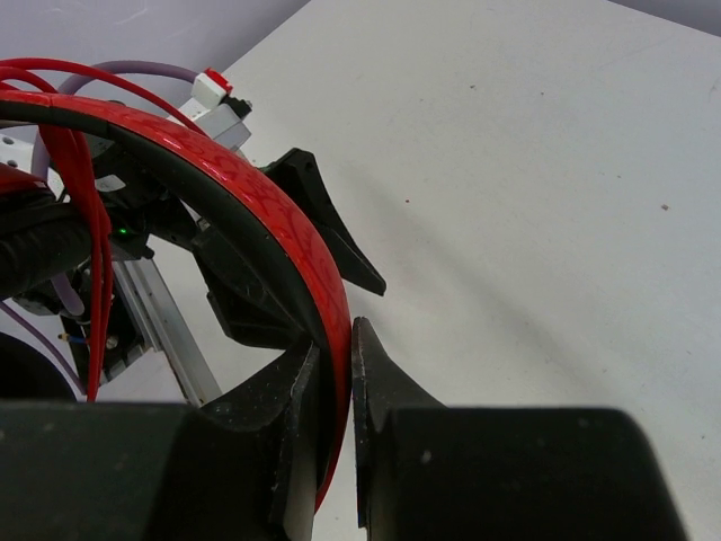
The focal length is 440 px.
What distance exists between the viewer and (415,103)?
0.61 meters

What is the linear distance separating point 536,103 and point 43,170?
0.53 metres

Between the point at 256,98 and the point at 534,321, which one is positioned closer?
the point at 534,321

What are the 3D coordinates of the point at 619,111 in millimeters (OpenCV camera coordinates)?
(296, -190, 500)

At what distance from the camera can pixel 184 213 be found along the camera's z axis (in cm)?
33.6

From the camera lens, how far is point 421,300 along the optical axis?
0.48 meters

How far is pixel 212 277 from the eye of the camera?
0.29m

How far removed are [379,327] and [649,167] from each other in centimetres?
33.1

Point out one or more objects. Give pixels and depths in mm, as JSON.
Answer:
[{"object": "headband", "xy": [259, 224], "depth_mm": 107}]

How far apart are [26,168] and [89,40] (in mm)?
481

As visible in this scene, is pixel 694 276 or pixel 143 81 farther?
pixel 143 81

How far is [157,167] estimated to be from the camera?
0.11 m

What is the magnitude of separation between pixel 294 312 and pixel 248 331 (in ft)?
0.73

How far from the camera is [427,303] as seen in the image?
474mm

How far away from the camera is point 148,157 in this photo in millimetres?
110

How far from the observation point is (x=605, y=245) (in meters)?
0.44

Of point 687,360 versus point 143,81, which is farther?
point 143,81

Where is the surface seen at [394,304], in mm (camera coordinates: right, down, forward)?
(37, 30, 486)
